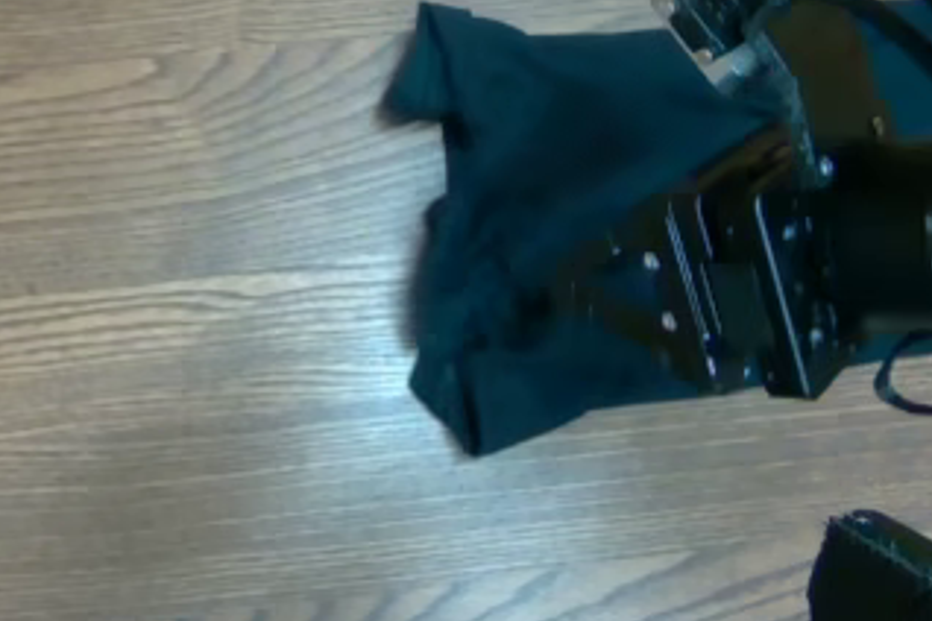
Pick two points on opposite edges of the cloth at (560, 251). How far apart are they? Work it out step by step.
True span ≈ 21.1 cm
Endpoints: (541, 430), (583, 37)
Span in the image = √((583 - 541)² + (430 - 37)²) = 395 px
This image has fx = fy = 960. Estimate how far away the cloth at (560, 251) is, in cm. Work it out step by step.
Depth = focal length · true span / span in the image = 960 · 21.1 / 395 = 51.3 cm
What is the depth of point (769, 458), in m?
0.48
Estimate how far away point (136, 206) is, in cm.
49.6
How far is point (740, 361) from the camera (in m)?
0.29
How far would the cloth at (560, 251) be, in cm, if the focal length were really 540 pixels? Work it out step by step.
Depth = focal length · true span / span in the image = 540 · 21.1 / 395 = 28.8 cm
